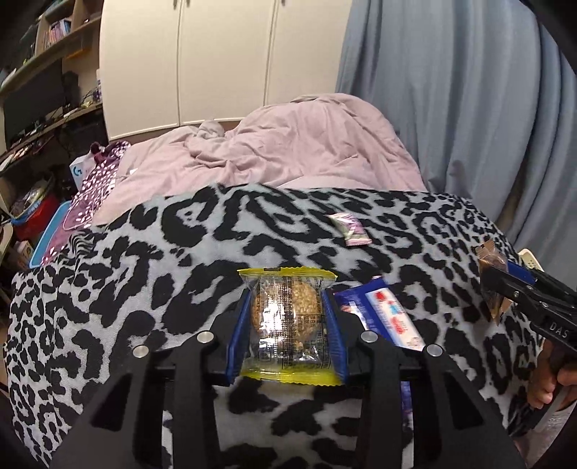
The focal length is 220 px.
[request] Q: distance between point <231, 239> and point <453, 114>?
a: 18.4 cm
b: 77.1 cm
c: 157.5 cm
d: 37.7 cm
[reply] b
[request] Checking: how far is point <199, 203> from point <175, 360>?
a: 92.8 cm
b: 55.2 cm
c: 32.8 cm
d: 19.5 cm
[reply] d
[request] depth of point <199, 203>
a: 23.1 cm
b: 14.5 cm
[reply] a
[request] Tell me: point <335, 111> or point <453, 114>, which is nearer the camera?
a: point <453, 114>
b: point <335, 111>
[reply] a
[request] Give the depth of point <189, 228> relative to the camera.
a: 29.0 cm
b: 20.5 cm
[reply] b
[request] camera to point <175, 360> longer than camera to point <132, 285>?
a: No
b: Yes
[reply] a
